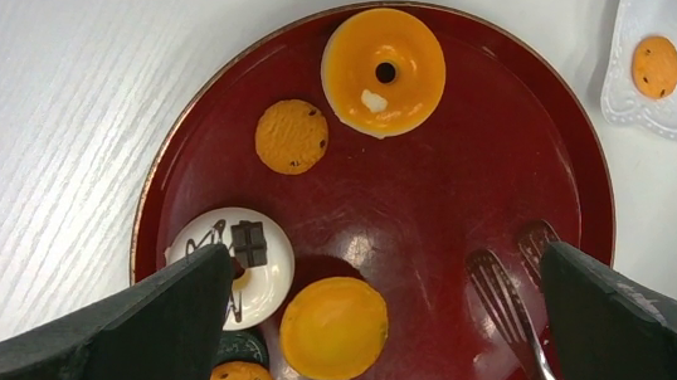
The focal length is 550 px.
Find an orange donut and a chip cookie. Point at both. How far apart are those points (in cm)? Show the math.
Orange donut: at (381, 63), depth ≈ 30.0 cm
Chip cookie: at (292, 125), depth ≈ 30.8 cm
Difference in the image plane ≈ 6.1 cm
Depth difference = 30.8 − 30.0 = 0.8 cm
Total distance = √(difference in the image plane² + depth difference²) = √(6.1² + 0.8²) = 6.2 cm
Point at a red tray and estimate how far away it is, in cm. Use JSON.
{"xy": [408, 200], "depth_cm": 34.5}
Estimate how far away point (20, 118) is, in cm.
27.6
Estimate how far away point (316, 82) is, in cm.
31.6
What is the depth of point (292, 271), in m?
0.30
